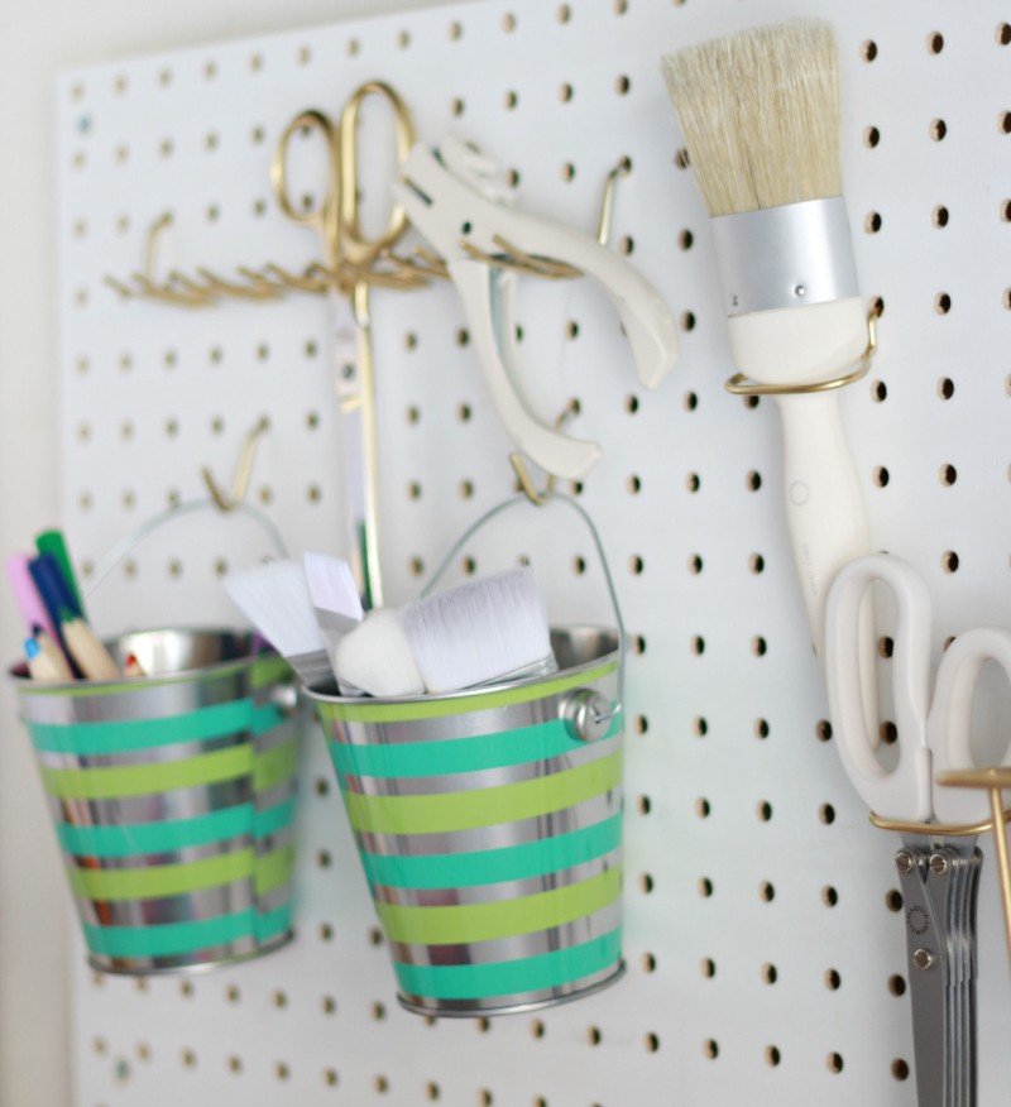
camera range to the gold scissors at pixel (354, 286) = 30.5in
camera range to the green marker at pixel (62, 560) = 30.0in
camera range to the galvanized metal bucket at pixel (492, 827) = 26.9in
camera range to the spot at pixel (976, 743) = 26.7in
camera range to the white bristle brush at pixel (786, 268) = 26.2in
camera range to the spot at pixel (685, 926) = 29.3in
